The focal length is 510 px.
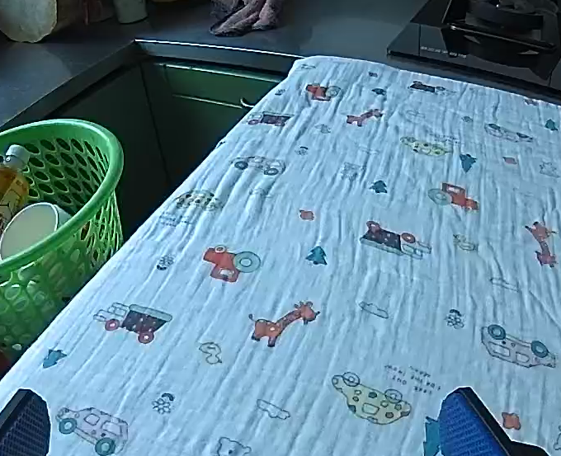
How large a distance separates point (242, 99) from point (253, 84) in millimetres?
39

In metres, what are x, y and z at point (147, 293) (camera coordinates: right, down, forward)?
(-0.100, 0.049, 0.370)

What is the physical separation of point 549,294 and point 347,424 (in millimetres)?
185

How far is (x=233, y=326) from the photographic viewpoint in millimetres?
343

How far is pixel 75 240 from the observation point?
43.7 centimetres

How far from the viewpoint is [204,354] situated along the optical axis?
1.071ft

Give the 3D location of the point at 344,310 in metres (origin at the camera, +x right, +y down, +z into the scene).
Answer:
(0.045, 0.057, 0.348)

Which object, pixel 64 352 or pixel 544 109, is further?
pixel 544 109

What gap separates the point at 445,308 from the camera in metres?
0.34

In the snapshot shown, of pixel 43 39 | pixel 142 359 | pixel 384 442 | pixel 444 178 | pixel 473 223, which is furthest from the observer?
pixel 43 39

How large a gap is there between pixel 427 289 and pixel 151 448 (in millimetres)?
217

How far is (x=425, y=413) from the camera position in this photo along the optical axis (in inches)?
11.18

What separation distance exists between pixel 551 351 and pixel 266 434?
0.654ft

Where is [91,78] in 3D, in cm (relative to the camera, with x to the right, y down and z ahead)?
(-30.9, -25.2, 78.0)

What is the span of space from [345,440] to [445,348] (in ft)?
0.31

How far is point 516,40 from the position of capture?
72.8cm

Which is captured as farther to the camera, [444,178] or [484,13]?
[484,13]

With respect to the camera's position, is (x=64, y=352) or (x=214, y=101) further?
(x=214, y=101)

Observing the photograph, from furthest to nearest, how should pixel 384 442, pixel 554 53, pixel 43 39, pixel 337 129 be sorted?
pixel 43 39
pixel 554 53
pixel 337 129
pixel 384 442

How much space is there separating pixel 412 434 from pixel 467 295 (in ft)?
0.39

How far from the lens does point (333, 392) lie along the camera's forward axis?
0.30 metres

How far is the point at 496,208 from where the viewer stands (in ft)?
1.37

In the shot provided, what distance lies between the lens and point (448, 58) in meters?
0.68
